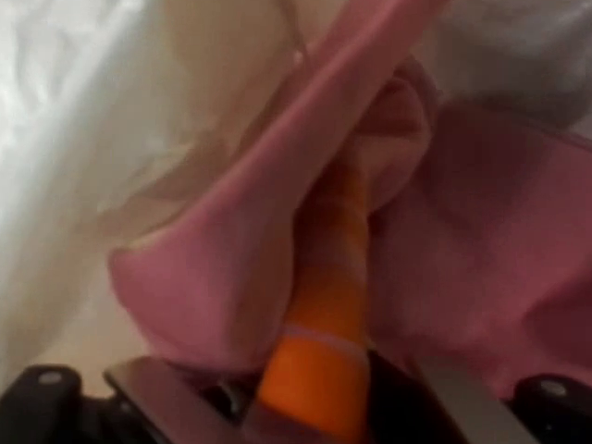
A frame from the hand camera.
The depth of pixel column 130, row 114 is 128mm.
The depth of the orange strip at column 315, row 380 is 128mm.
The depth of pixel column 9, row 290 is 136mm.
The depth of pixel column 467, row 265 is 187mm.
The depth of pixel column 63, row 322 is 147mm.
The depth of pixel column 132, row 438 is 103mm.
